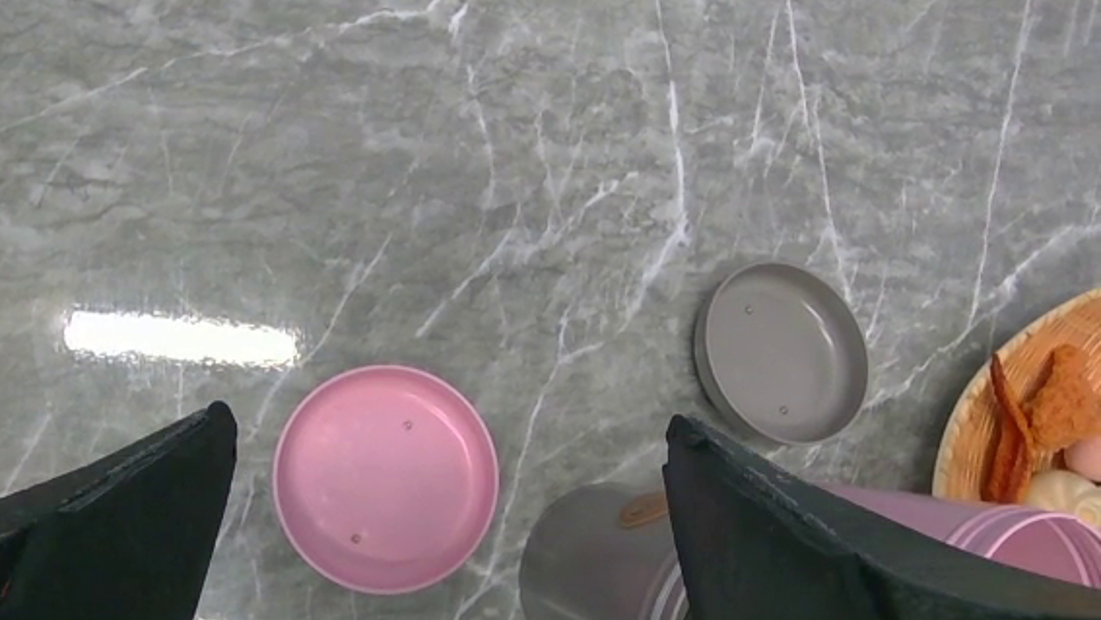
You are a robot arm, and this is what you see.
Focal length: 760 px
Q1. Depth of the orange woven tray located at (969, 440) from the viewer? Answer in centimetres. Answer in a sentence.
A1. In this image, the depth of the orange woven tray located at (969, 440) is roughly 48 cm.

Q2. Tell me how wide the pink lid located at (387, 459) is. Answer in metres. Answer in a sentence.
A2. A gripper closing on the pink lid located at (387, 459) needs an opening of about 0.11 m.

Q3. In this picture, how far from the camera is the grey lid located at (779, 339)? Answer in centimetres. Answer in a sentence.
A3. Seen from the camera, the grey lid located at (779, 339) lies at a depth of 47 cm.

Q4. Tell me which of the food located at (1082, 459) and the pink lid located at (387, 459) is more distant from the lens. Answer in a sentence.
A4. Between the food located at (1082, 459) and the pink lid located at (387, 459), the greater distance from the camera belongs to the food.

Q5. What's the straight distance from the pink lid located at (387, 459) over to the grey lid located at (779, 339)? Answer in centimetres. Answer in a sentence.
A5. The distance of the pink lid located at (387, 459) from the grey lid located at (779, 339) is about 25 cm.

